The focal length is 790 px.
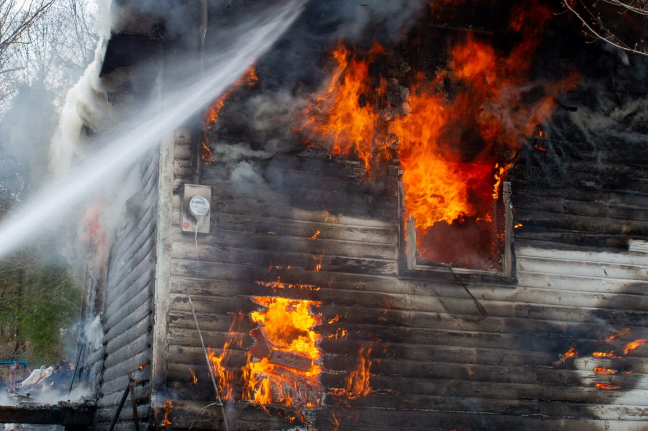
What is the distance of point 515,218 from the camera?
8580 mm

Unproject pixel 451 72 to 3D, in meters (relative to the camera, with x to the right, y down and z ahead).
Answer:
(1.35, -1.56, 8.69)

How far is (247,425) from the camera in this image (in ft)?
24.1

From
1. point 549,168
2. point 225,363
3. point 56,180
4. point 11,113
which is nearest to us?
point 225,363

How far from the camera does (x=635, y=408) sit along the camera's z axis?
8.70m

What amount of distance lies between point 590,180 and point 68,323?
66.8 ft

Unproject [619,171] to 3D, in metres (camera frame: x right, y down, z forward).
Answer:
(3.22, -0.50, 9.14)

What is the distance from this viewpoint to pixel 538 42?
8.93 m

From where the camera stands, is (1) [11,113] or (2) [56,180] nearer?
(2) [56,180]

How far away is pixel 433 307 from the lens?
322 inches

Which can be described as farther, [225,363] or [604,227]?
[604,227]

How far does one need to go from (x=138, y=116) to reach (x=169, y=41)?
1.19 meters

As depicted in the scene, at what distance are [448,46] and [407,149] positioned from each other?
1280 millimetres

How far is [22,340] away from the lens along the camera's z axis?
2964 cm

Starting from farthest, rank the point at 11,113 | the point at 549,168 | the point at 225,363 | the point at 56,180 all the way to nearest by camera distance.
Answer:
the point at 11,113 > the point at 56,180 > the point at 549,168 > the point at 225,363

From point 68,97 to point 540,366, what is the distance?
7.05 meters

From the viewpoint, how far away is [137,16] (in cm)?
775

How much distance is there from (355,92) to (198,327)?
2.94 m

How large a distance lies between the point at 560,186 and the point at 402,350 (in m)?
2.57

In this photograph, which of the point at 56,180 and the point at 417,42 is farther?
the point at 56,180

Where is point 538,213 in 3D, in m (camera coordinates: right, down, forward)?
(2.24, -0.03, 8.70)

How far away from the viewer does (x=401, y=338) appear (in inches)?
315

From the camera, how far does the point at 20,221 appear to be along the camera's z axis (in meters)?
7.25
